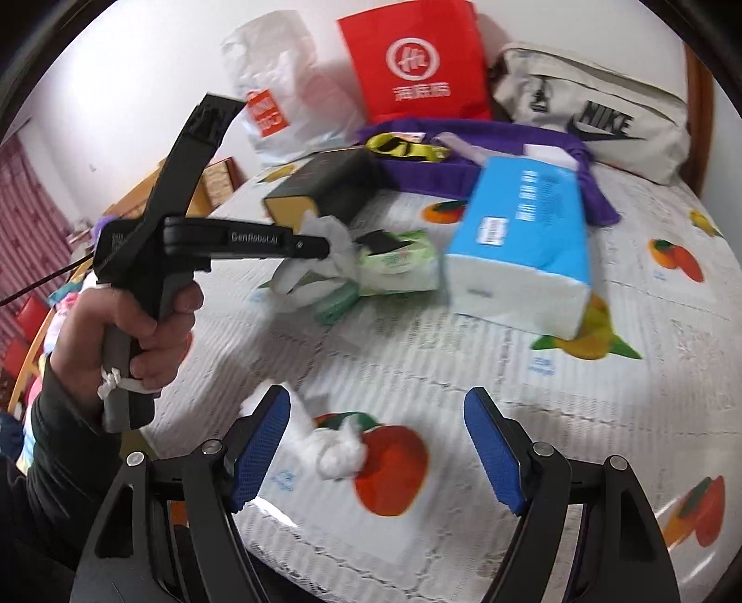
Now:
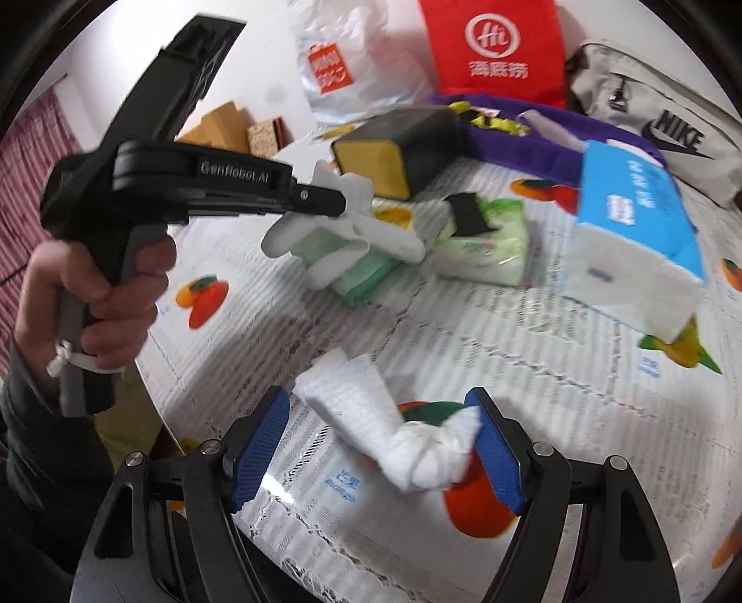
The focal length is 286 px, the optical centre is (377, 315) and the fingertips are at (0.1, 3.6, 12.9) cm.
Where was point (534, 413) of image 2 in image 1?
[422, 417]
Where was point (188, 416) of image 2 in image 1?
[171, 443]
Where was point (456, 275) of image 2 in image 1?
[360, 309]
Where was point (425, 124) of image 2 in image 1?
[339, 170]
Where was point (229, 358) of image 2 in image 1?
[200, 392]
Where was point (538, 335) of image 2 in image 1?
[427, 351]
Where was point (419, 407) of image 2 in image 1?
[331, 418]
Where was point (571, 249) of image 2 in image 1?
[450, 274]
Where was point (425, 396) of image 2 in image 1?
[336, 409]
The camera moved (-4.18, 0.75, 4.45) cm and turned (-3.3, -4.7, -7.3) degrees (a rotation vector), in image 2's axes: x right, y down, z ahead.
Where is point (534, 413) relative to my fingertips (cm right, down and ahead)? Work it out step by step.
In image 1: (422, 417)
Lens distortion: too large to triangulate
Depth by eye ≈ 11.3 cm
Right of the camera ≈ 7.3 cm
Down from the camera ≈ 4.6 cm
Offset = (right, down, depth) - fingertips = (7.3, 4.6, 11.3) - (0.1, 3.6, 12.9) = (7.2, 1.0, -1.6) cm
Would the fingertips close on that exact spot? no
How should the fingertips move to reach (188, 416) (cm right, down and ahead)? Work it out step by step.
In image 1: (171, 443)
Lens distortion: too large to triangulate
Depth by eye ≈ 15.4 cm
Right of the camera ≈ -12.9 cm
Down from the camera ≈ 6.8 cm
Offset = (right, down, depth) - fingertips = (-12.9, 6.8, 15.4) - (0.1, 3.6, 12.9) = (-13.0, 3.2, 2.5) cm
Would the fingertips close on that exact spot? no
